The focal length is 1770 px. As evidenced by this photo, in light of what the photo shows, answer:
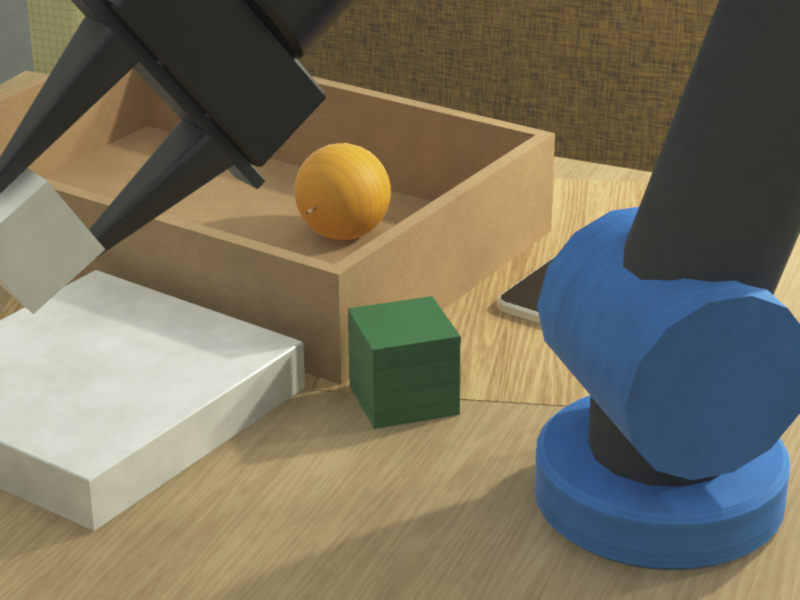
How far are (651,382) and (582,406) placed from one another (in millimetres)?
133

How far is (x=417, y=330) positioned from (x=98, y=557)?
229 millimetres

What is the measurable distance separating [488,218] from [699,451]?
1.104 feet

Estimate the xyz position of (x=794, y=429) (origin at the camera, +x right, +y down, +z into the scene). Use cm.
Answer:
(22.9, 7.5, 102.6)

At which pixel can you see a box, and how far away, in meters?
(127, 393), 1.000 meters

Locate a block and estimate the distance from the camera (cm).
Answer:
(404, 361), 101.3 cm

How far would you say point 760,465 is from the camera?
92.8 centimetres

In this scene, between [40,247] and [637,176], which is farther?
[637,176]

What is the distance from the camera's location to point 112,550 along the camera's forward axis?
3.030ft

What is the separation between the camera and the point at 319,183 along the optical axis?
1208 millimetres

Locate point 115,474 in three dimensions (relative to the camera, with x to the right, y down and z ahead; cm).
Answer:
(-15.1, 9.3, 93.9)

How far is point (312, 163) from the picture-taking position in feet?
3.991

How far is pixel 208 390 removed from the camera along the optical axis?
3.290 feet

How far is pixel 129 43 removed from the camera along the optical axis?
29.94 inches

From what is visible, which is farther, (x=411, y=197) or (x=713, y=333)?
(x=411, y=197)

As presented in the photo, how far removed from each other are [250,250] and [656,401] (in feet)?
1.025

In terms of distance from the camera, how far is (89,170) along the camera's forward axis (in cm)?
135.7

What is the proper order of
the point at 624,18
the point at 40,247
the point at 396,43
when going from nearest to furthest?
the point at 40,247 → the point at 624,18 → the point at 396,43

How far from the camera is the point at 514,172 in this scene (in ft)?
3.914
